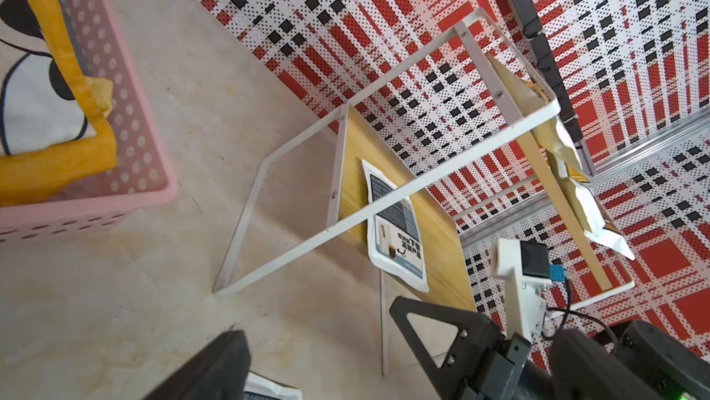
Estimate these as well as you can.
The remaining forward travel before the fingers are even with the pink basket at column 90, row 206 is 112 mm.
The lateral shift required before the jaws line up with the pink basket is 196 mm left.
